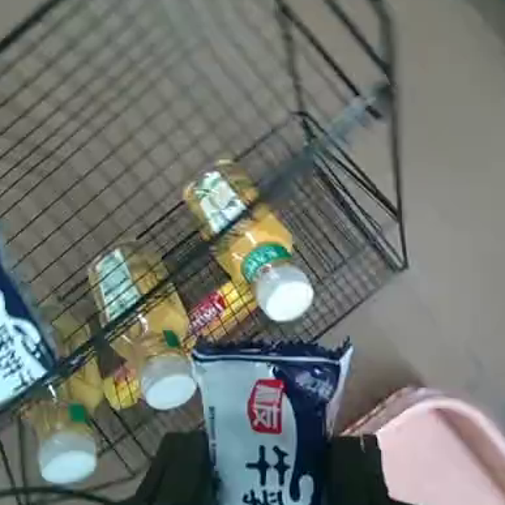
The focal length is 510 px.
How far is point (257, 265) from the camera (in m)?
0.377
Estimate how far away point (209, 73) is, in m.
0.628
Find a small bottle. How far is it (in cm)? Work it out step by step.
Location: (127, 273)
Endpoints: (111, 344), (182, 309)
Size in the image = √((182 - 111)² + (344 - 309)²) = 79 px
Physical size ≈ 6.4 cm
Depth = focal length × physical size / size in the image = 510 × 6.4 / 79 = 41.3 cm
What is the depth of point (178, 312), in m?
0.432
